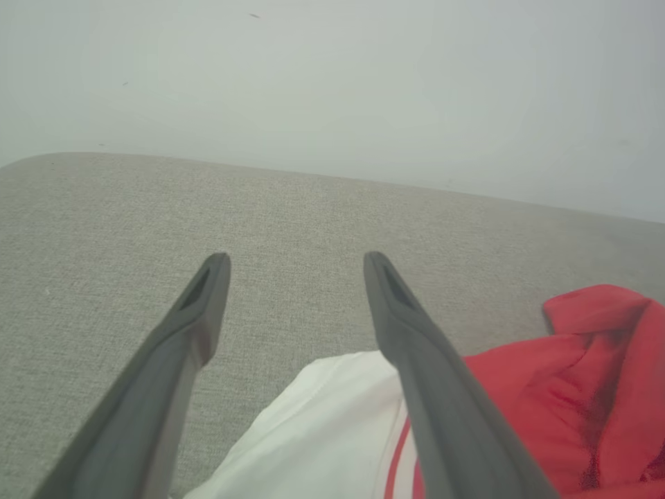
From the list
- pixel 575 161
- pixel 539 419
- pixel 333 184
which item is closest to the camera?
pixel 539 419

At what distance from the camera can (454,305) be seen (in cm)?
26.9

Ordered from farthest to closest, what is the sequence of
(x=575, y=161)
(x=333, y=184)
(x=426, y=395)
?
(x=575, y=161) → (x=333, y=184) → (x=426, y=395)

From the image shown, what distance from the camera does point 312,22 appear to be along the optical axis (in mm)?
474

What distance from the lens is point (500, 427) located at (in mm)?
59

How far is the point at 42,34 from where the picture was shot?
1.505 feet

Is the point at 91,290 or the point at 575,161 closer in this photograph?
the point at 91,290

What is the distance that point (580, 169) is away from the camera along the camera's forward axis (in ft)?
2.067

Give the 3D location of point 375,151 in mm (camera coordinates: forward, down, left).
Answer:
(595, -172, -74)

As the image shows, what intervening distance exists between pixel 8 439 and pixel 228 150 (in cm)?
50.9

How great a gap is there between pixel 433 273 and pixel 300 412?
16.7 centimetres

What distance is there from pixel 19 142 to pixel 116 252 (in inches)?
21.09

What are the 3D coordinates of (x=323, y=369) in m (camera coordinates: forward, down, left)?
(0.205, 0.071, 0.006)

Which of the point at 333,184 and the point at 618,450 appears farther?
the point at 333,184

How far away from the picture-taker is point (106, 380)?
0.595ft

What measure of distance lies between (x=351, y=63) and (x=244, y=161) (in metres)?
0.242

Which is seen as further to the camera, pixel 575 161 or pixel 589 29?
pixel 575 161

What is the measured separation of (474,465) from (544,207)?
490mm

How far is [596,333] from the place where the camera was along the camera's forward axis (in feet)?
0.735

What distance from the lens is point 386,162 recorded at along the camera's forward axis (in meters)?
0.609

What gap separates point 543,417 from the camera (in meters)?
0.196

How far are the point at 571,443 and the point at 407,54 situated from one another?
509 millimetres

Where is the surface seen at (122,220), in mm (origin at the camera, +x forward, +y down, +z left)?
(290, -26, 188)
